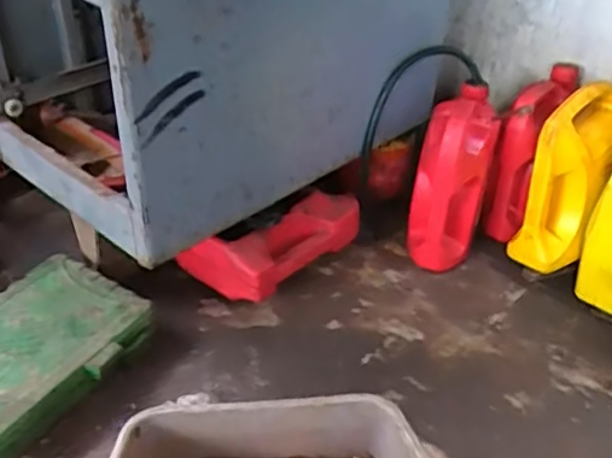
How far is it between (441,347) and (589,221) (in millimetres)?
295

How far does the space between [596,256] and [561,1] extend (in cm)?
39.0

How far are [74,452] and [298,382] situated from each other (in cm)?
30.1

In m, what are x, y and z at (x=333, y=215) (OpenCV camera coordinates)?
(0.046, -0.023, 1.159)

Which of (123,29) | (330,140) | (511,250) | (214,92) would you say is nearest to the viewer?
(123,29)

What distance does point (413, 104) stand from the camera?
1100 millimetres

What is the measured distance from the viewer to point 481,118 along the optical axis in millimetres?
1033

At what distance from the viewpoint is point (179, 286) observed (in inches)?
43.97

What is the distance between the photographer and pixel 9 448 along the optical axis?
2.664 ft

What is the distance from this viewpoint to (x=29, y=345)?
896 millimetres

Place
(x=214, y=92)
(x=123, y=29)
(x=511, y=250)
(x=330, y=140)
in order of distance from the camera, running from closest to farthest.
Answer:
1. (x=123, y=29)
2. (x=214, y=92)
3. (x=330, y=140)
4. (x=511, y=250)

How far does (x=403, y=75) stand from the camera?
3.441 feet

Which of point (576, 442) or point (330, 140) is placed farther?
point (330, 140)

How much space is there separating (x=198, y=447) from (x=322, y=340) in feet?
0.944

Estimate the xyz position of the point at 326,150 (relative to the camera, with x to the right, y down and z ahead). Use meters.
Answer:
(0.030, -0.114, 1.004)

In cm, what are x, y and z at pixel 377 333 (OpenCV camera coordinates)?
(10.7, 15.7, 104.0)

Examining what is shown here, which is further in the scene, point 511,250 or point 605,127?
point 511,250

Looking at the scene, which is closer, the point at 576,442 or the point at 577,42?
the point at 576,442

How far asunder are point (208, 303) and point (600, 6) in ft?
2.447

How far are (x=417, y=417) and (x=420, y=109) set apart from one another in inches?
19.32

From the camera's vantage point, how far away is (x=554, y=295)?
111.2 cm

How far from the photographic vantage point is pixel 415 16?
3.737ft

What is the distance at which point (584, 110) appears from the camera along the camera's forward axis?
1.003 m
